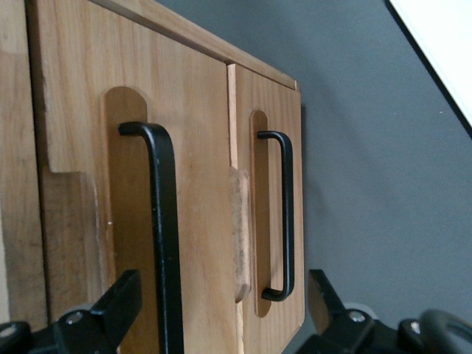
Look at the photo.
Question: Which way should the end effector shift to line up with the black handle at 269,294, left or right?
Answer: right

Question: how much further does the gripper need to advance to be level with the black handle at 269,294
Answer: approximately 117 millimeters

